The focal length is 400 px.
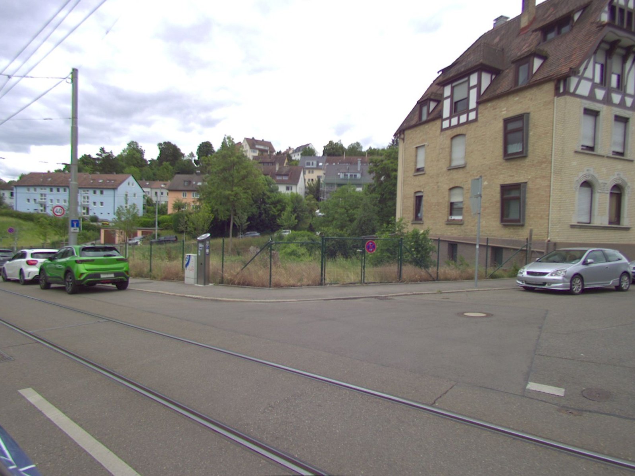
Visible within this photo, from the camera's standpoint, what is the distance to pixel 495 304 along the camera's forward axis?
33.9 ft

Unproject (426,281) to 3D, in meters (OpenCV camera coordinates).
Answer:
(3.99, 1.56, 14.63)

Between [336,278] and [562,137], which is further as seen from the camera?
[562,137]

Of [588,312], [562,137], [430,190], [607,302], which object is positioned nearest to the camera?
[588,312]

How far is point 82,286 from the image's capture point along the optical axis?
1195 cm

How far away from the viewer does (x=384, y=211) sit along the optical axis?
57186mm

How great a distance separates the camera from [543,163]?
1810 centimetres

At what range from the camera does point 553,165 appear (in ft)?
58.1

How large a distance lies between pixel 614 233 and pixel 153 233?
231 ft

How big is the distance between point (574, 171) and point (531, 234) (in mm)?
3650

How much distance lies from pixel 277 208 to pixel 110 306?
209ft

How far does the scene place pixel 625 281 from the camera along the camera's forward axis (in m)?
13.1

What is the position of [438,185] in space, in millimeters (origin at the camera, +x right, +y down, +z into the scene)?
(7406, -3151, 24455)

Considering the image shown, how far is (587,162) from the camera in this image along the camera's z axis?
59.1 feet

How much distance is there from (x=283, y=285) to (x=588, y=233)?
47.7ft

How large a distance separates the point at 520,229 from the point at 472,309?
38.5 ft

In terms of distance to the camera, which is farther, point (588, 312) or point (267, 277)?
point (267, 277)

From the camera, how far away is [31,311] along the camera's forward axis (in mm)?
9346

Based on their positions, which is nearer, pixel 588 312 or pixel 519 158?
pixel 588 312

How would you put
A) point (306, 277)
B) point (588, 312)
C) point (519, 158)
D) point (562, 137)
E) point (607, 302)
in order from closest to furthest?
point (588, 312) < point (607, 302) < point (306, 277) < point (562, 137) < point (519, 158)

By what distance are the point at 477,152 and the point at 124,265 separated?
18.2 meters

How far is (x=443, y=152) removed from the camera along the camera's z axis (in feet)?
79.2

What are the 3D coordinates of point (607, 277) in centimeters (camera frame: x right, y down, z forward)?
(926, 121, 1287)
